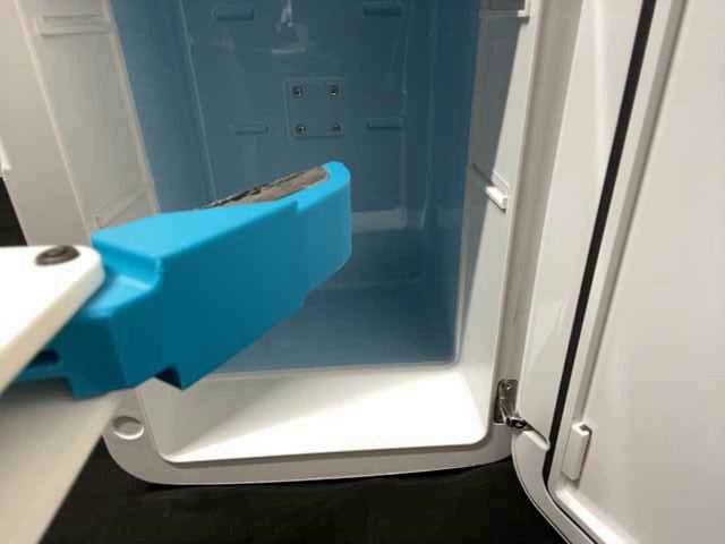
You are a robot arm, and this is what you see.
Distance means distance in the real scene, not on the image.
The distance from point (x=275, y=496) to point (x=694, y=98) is 308 mm.
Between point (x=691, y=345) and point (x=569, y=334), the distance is 57 mm.
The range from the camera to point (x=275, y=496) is 324 mm.
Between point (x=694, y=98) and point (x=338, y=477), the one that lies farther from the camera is point (x=338, y=477).
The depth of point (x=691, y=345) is 193 mm.
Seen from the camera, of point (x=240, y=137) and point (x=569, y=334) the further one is point (x=240, y=137).
